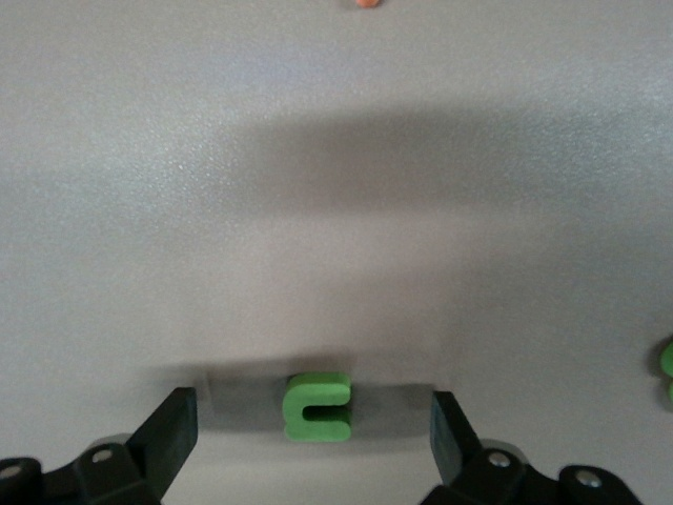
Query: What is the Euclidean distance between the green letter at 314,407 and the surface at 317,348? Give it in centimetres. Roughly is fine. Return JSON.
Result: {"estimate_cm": 2}
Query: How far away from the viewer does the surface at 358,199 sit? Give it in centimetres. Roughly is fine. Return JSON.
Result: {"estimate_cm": 13}
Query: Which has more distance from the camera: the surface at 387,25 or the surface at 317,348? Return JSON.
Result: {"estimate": "surface at 317,348"}
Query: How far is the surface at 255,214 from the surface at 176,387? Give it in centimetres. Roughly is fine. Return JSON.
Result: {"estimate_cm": 7}
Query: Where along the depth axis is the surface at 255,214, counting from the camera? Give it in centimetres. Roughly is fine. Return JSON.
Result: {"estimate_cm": 14}
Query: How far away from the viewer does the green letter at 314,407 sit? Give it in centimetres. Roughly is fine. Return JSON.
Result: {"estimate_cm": 15}
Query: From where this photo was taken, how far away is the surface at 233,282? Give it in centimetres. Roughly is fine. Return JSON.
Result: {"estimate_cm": 14}
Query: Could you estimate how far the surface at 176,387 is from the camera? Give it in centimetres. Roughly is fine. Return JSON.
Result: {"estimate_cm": 15}
